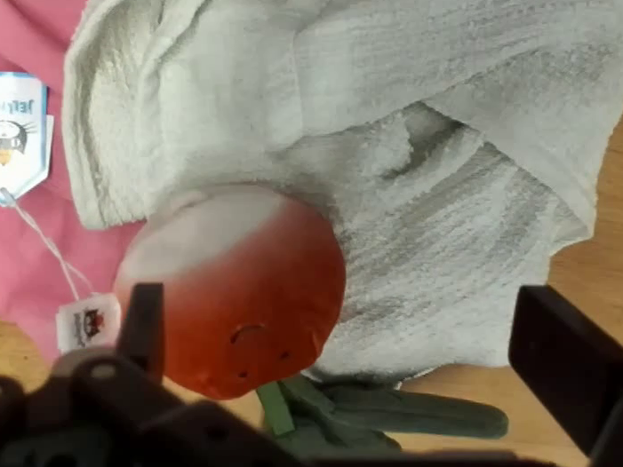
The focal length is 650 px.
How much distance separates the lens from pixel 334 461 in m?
0.10

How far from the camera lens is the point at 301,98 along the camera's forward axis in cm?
22.0

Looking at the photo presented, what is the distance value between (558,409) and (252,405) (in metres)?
0.23

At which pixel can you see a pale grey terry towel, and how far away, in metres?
[374, 82], 0.221 metres

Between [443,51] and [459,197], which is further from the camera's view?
[459,197]

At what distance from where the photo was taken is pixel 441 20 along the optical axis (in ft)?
0.72

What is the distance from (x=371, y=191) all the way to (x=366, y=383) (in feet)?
0.33

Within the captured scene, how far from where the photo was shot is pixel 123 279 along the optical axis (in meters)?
0.21

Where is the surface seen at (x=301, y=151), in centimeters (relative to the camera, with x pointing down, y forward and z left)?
(-3.0, 23.7, 0.4)

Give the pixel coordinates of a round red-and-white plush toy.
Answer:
[237,289]

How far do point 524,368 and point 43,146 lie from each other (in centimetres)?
18.8

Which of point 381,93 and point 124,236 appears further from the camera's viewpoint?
point 124,236

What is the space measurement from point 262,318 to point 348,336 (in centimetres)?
6.9

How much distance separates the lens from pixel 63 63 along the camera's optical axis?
0.24 metres

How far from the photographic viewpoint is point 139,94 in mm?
237

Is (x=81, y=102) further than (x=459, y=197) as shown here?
No

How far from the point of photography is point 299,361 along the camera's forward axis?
0.22 metres

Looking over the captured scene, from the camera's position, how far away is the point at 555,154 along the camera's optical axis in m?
0.26

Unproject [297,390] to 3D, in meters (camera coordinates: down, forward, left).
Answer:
(0.065, 0.273, 0.006)
